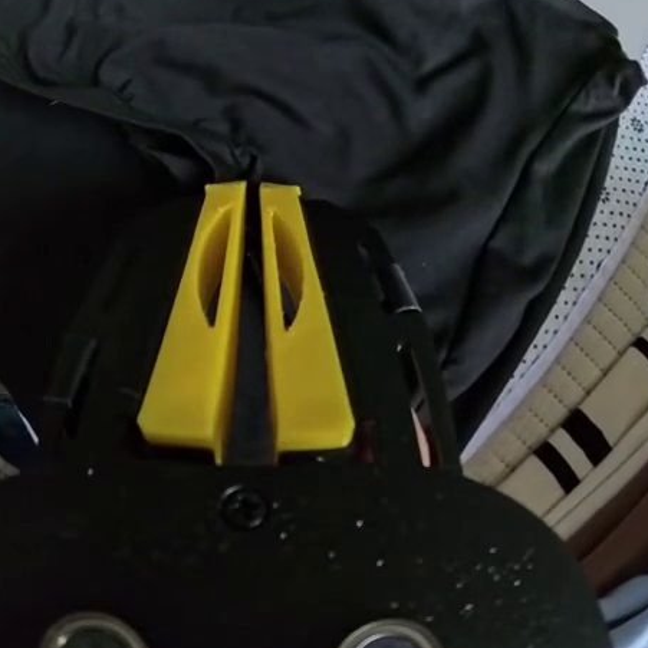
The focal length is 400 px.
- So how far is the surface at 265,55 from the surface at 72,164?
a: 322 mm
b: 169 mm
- b
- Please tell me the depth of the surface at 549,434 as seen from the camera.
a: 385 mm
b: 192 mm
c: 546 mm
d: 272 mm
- d
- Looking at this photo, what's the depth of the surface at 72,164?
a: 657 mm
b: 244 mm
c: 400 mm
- b
